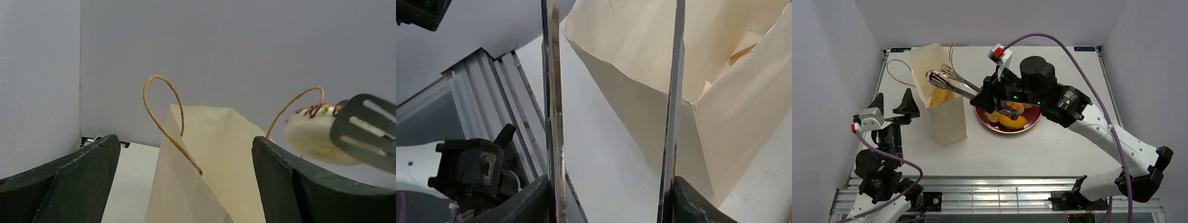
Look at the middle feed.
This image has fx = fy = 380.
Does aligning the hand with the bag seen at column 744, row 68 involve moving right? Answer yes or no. Yes
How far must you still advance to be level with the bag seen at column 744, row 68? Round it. Approx. 5 in
